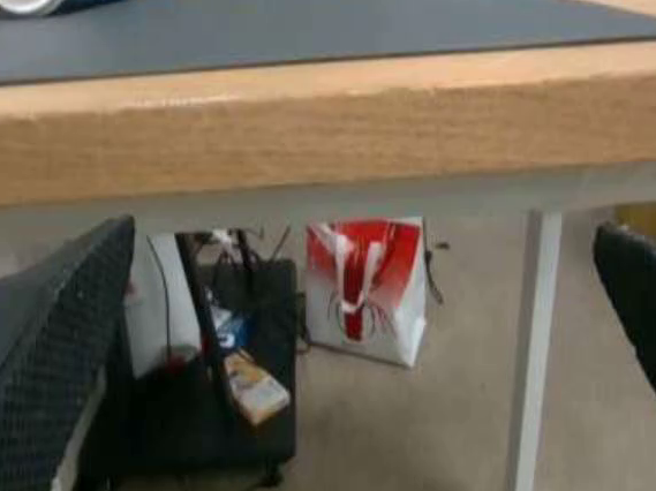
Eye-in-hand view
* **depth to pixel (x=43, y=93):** 16 cm
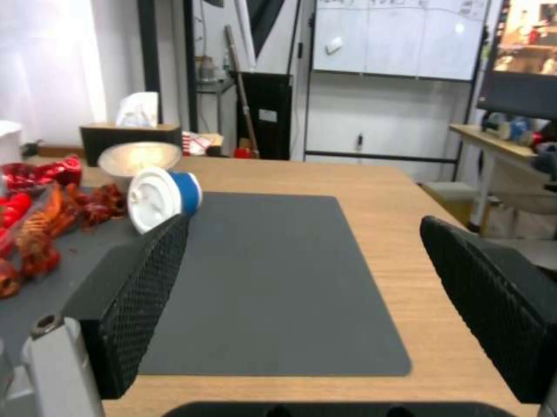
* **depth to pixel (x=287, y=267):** 40 cm
